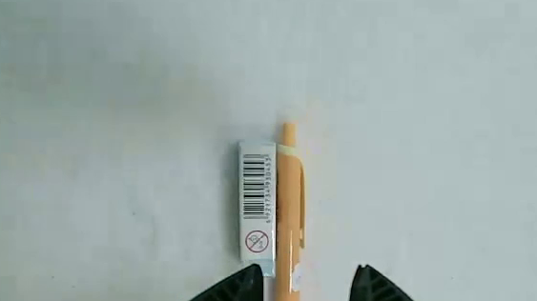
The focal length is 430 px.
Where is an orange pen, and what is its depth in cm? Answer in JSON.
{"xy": [291, 191], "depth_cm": 19.5}
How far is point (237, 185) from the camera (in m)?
0.20
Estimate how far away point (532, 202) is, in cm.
20.9
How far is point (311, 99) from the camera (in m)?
0.19
